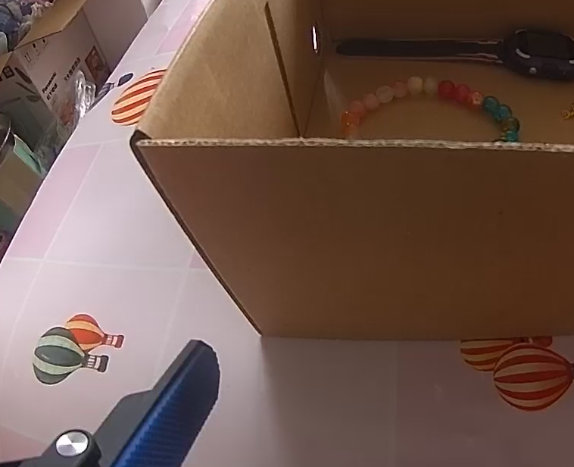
Operator: Which is farther from the spot the photo was taken from, pixel (478,372) or pixel (171,167)? Format: JSON
Robot: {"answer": "pixel (478,372)"}
Operator: How much greater is the camera distance to pixel (547,114) than to pixel (453,409)? [mm] A rough figure will do. Format: JSON
Robot: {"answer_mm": 75}
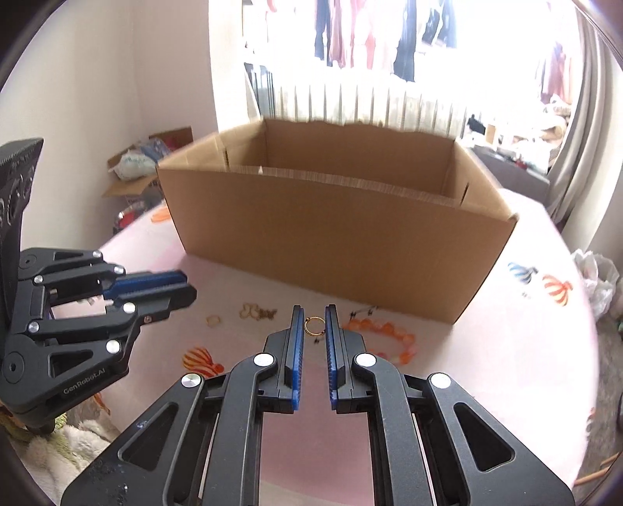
Operator: Which is farther from the spot the photo was taken from, pixel (420,404) or pixel (151,382)? Format: JSON
Robot: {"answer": "pixel (151,382)"}
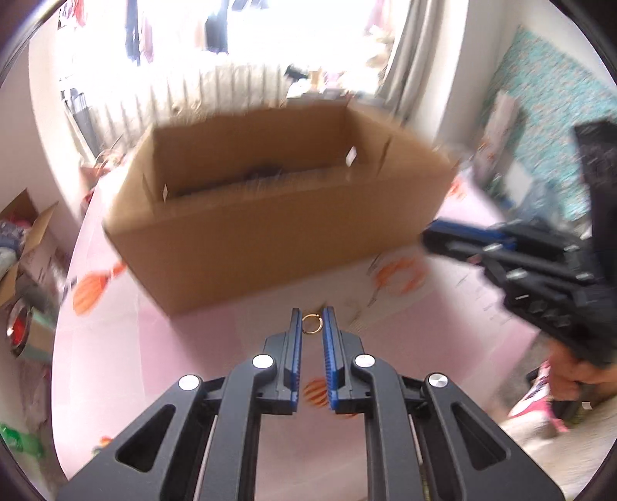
Operator: Which is farther from the spot the photo was taken from, pixel (145,141) or pixel (418,129)? Format: JSON
Robot: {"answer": "pixel (418,129)"}
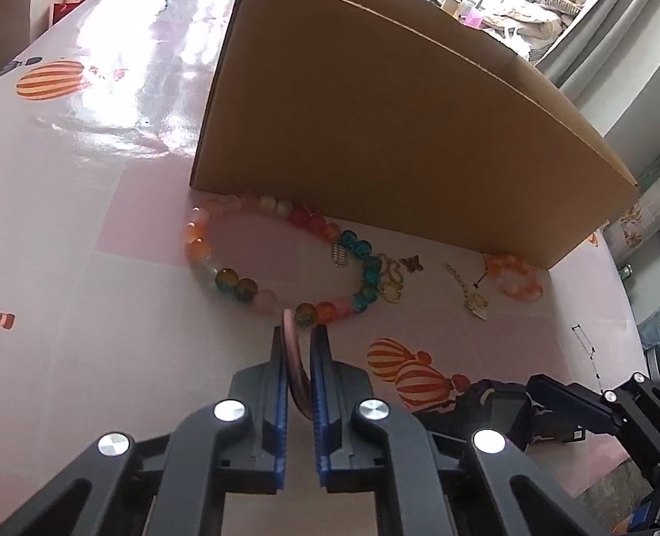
Operator: Which is farther from the spot the photo was taken from, pixel (371,310) or pixel (43,312)? Format: JSON
Robot: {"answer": "pixel (371,310)"}
